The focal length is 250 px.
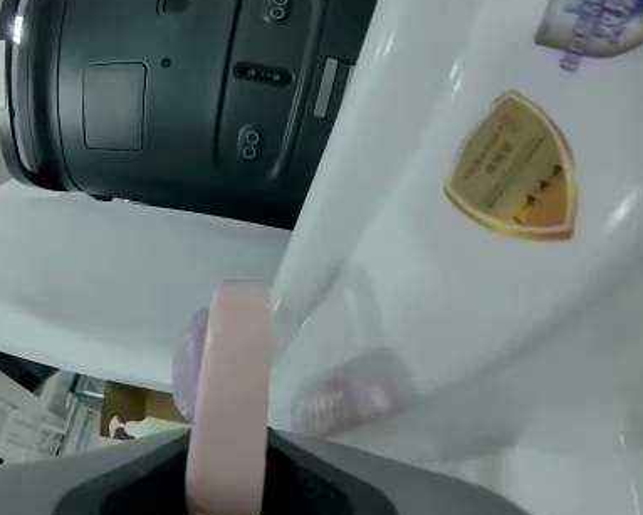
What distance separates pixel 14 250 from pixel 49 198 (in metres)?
0.16

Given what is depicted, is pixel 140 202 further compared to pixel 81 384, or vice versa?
pixel 81 384

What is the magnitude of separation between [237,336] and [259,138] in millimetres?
415

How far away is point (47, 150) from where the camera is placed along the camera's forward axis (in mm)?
306

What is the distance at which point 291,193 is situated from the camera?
486 millimetres

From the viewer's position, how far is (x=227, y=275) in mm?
332

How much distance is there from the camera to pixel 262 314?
0.10m

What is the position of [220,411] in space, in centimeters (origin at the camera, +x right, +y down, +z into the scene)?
(-3.2, 5.3, 7.1)

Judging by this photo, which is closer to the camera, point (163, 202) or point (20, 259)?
point (20, 259)

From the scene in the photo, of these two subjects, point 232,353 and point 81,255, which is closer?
point 232,353

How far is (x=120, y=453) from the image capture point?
0.05m

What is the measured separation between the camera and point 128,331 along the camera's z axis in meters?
0.22

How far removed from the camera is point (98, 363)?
0.882 ft

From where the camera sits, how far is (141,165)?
38.8cm

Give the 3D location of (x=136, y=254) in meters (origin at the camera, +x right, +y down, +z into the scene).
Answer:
(-0.257, -0.015, 0.298)

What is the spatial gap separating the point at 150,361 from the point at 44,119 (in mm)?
511

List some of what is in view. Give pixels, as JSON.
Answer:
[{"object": "dish", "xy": [188, 366]}]

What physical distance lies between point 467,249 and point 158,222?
16.53 inches
